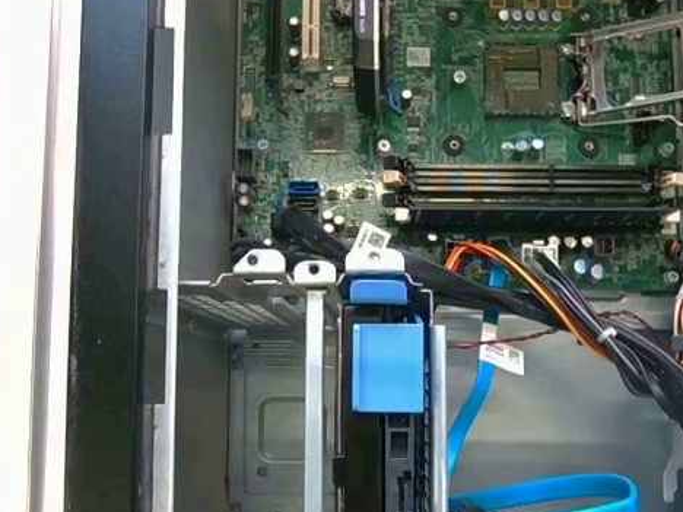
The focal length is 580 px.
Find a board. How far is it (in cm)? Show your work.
Location: (301, 123)
Endpoints: (238, 137), (674, 137)
Span in the image = 674 - 238 = 436 px
Actual span ≈ 24.3 cm
Distance = focal length × actual span / span in the image = 580 × 24.3 / 436 = 32.3 cm
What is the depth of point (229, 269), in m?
0.301
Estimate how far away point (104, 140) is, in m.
0.157
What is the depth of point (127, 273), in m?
0.155
